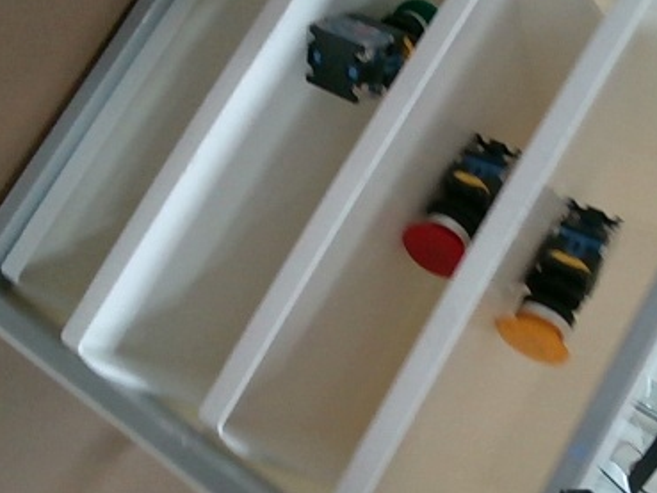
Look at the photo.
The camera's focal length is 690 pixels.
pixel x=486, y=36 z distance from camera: 32 centimeters
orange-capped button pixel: x=549, y=296
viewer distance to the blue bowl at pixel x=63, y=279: No blue bowl visible
